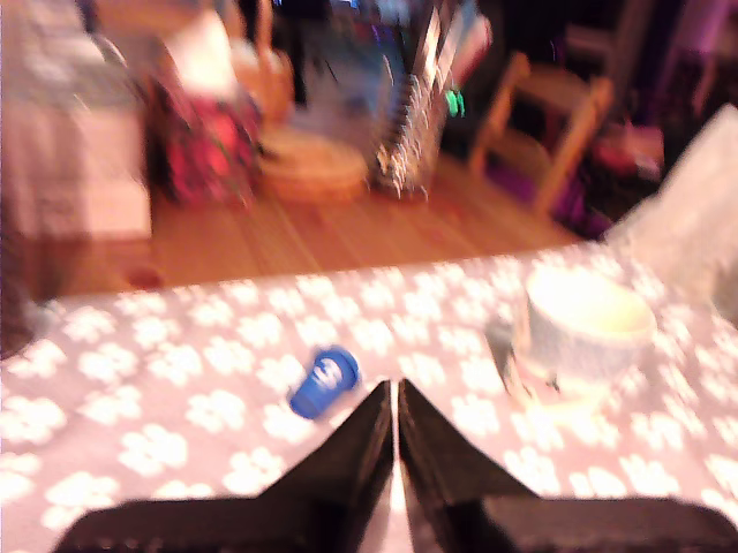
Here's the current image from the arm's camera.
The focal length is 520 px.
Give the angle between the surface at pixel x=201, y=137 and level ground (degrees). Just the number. 89
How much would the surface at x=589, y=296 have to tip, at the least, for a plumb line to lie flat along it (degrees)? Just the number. 15
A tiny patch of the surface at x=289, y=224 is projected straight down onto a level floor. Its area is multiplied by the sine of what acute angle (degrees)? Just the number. 90
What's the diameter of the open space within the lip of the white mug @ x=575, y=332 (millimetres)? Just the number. 77
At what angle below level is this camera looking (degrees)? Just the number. 28
